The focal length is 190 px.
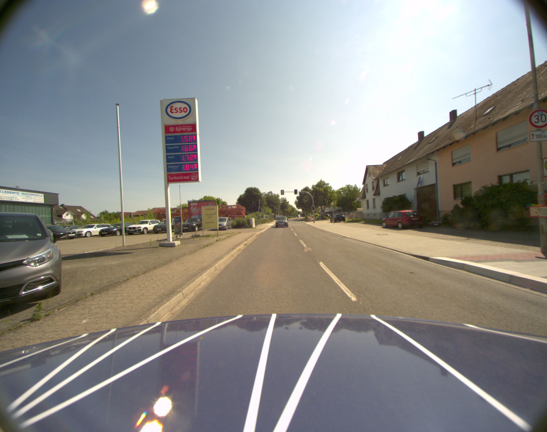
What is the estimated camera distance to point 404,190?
78.6 feet

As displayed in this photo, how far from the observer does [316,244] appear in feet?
36.6

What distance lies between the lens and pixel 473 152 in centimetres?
1435

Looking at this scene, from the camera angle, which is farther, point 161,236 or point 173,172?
point 161,236

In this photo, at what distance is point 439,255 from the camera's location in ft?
22.9

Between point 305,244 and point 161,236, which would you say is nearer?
point 305,244

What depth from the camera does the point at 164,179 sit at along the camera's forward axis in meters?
9.38

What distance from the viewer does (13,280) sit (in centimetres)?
286

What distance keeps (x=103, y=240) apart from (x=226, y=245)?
1404 cm

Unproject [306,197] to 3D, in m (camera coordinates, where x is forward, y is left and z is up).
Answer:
(65.32, -10.71, 6.91)

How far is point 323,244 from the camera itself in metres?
10.8

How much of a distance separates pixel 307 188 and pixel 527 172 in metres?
57.4

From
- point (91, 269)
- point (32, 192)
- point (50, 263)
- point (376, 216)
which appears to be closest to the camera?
point (50, 263)

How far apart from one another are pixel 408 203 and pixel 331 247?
17158 mm

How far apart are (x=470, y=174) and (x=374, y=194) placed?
62.9 ft

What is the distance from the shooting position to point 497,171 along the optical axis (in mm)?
12628

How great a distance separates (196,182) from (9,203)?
2402 cm

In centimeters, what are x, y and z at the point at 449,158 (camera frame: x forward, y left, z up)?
(1656, -1509, 517)

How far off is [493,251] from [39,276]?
12.5 m

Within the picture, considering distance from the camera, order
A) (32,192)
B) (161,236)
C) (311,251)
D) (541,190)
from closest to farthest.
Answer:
(311,251)
(541,190)
(161,236)
(32,192)

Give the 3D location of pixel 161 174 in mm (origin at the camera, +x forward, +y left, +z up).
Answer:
(9126, 5378, 2054)

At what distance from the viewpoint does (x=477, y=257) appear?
6266mm

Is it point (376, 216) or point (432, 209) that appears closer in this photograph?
point (432, 209)
